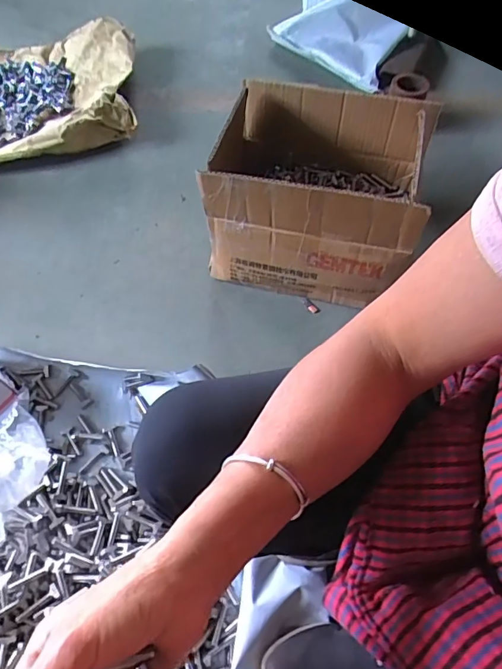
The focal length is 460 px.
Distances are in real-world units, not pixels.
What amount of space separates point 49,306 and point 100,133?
44.3 cm

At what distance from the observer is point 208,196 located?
0.69 m

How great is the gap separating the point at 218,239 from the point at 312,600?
55.3 centimetres

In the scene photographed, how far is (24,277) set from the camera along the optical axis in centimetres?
89.6

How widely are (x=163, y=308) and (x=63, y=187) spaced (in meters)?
0.41

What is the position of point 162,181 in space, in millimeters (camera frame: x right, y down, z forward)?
(-205, -353, 1055)

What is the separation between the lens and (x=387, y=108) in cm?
72.6

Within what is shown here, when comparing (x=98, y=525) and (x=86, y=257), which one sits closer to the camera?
(x=98, y=525)

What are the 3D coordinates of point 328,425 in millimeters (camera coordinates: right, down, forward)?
(53, 62, 310)

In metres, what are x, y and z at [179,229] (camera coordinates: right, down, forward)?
(-0.150, -0.219, 0.955)

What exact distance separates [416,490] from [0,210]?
104.9cm

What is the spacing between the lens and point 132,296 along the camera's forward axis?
0.89 m

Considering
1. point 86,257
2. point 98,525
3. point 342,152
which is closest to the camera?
point 98,525

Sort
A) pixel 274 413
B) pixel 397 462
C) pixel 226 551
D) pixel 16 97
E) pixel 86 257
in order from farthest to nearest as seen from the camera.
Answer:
pixel 16 97 → pixel 86 257 → pixel 397 462 → pixel 274 413 → pixel 226 551

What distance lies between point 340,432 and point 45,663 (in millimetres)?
207

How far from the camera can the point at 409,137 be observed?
76.4 centimetres

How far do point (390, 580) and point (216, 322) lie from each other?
57.2cm

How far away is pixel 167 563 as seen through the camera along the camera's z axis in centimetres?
25.4

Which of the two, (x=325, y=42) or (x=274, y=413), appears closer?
(x=274, y=413)

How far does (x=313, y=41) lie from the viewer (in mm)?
1222

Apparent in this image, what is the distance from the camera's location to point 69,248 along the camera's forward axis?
93.8cm

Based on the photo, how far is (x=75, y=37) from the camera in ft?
3.74

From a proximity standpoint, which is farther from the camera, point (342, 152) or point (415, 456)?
point (342, 152)
